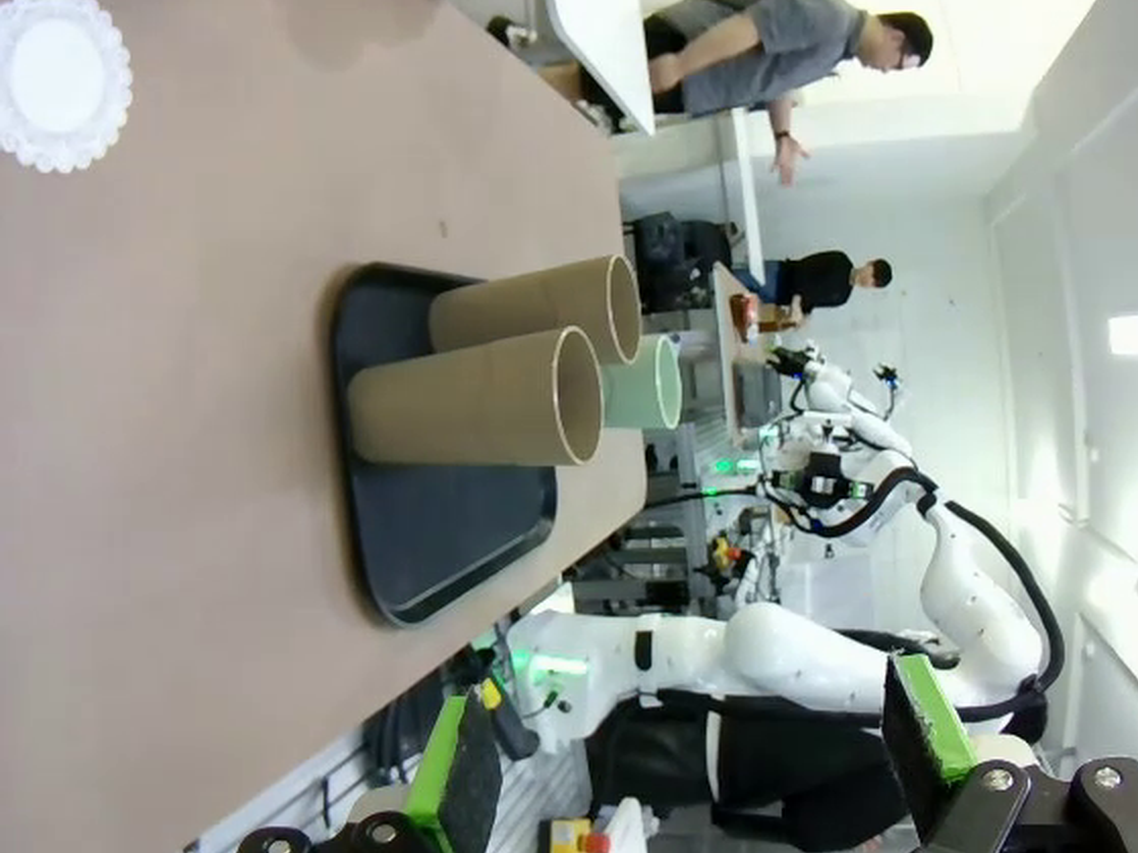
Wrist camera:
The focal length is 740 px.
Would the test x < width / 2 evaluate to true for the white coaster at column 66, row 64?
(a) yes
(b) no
a
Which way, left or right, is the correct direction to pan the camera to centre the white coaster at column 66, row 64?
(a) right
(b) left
b
